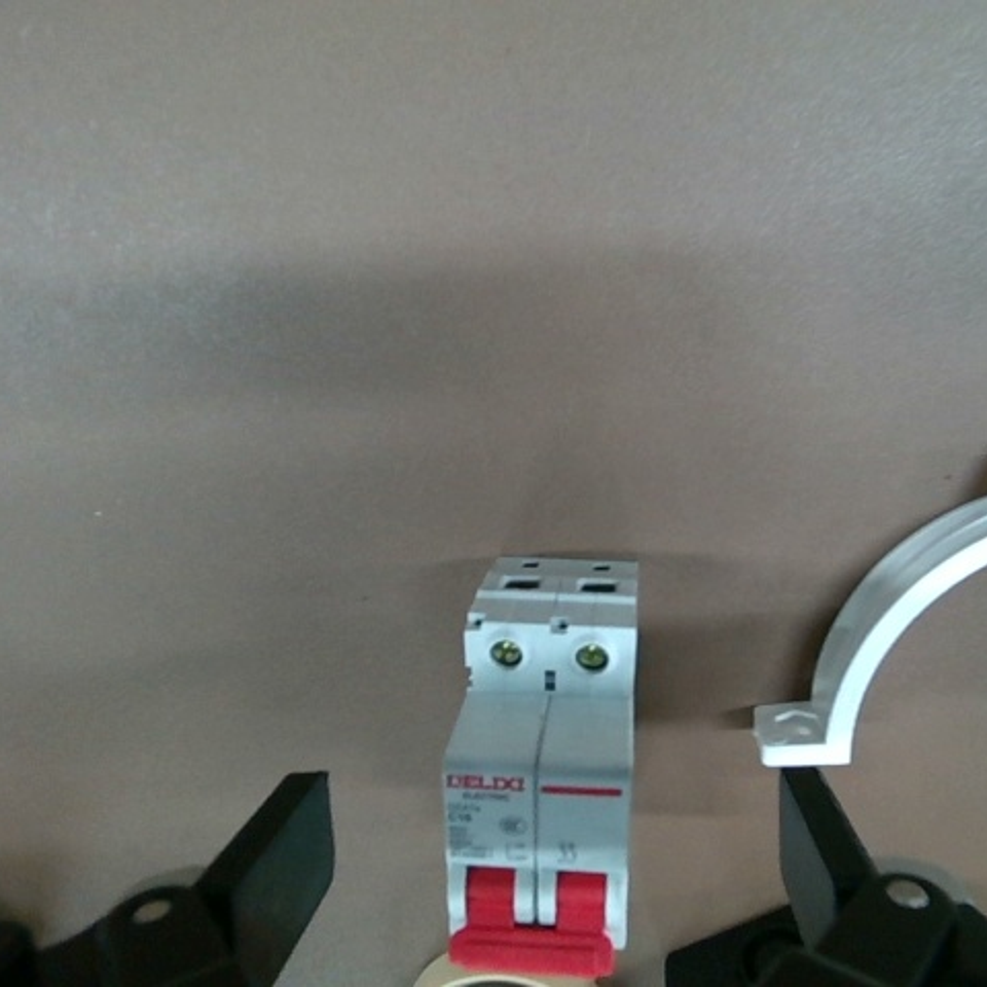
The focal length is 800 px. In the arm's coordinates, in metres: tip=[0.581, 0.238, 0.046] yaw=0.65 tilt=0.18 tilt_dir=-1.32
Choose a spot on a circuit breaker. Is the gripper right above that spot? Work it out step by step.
Circuit breaker: at (543, 813)
Spot straight below the gripper: (554, 786)
Offset right in the picture ~ -0.001 m
Offset up in the picture ~ 0.006 m (measured parallel to the ground, though from here the point appears below the landing spot)
Picture right, in the arm's axes = (cos(yaw), sin(yaw)) = (cos(0.65), sin(0.65)) = (0.796, 0.605)
Picture up, in the arm's axes = (-sin(yaw), cos(yaw)) = (-0.605, 0.796)
Move = offset right * picture right + offset up * picture up = -0.001 * (0.796, 0.605) + 0.006 * (-0.605, 0.796) = (-0.004, 0.004) m
Target = tip + move = (0.581, 0.238) + (-0.004, 0.004) = (0.577, 0.242) m
Length of the move = sqrt((-0.004)**2 + 0.004**2) = 0.006 m
Lined up (within 0.02 m)? 0.006 < 0.02, so yes
